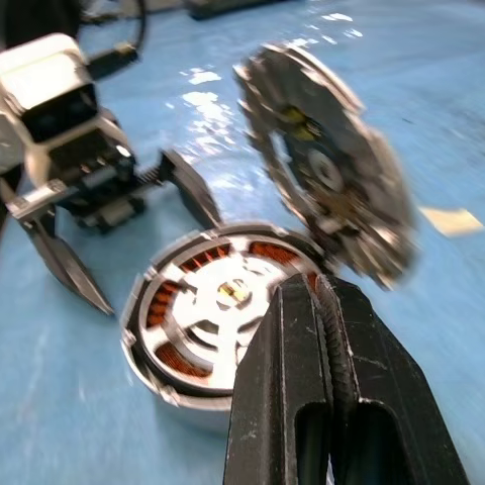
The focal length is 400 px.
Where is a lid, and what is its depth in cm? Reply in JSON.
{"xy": [327, 182], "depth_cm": 15.1}
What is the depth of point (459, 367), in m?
0.176
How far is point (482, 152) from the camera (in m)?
0.298
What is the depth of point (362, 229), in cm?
14.4
